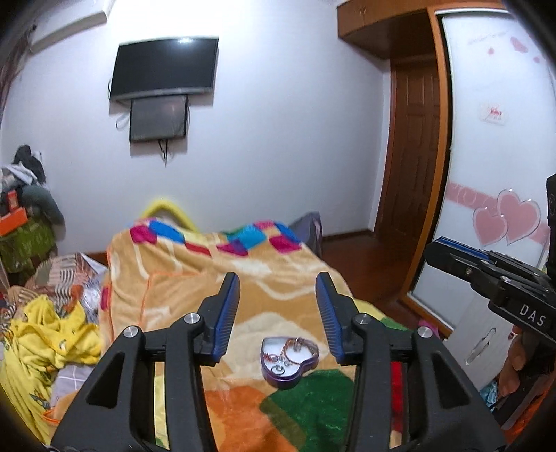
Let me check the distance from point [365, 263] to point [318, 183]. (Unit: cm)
83.4
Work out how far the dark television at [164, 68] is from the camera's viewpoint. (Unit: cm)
94.5
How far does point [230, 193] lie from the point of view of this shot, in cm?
153.8
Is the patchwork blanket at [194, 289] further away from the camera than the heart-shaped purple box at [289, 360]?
yes
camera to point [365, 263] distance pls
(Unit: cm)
179.1
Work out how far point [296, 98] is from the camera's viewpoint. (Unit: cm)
145.8
